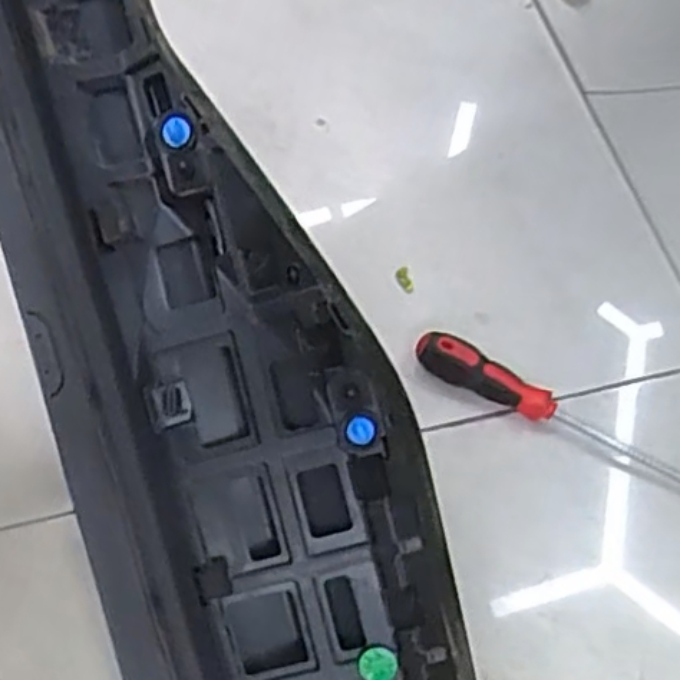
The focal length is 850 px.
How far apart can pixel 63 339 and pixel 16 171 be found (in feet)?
0.266

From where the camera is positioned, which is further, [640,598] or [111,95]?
[640,598]

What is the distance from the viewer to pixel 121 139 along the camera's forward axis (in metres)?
0.447

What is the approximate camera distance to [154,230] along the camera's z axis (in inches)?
17.64

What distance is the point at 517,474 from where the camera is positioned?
2.178ft

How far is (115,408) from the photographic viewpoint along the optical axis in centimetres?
39.2

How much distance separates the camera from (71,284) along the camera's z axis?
1.291ft

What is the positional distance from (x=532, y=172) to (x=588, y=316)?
6.08 inches

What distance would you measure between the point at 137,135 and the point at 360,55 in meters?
0.438

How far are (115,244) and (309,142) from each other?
397 mm

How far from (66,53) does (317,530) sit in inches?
10.90

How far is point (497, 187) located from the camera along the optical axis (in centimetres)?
78.6

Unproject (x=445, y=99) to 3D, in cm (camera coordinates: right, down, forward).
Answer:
(8.8, -20.9, 82.5)

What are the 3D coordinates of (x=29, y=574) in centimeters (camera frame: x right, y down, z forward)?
(-22.3, 16.8, 56.6)

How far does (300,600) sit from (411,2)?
0.634m

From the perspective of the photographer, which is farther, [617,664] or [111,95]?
[617,664]

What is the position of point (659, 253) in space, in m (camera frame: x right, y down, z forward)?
(0.258, -0.065, 0.765)

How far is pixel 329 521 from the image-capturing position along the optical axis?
0.442m

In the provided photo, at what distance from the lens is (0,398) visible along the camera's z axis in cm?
63.8

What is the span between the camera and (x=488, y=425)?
26.61 inches
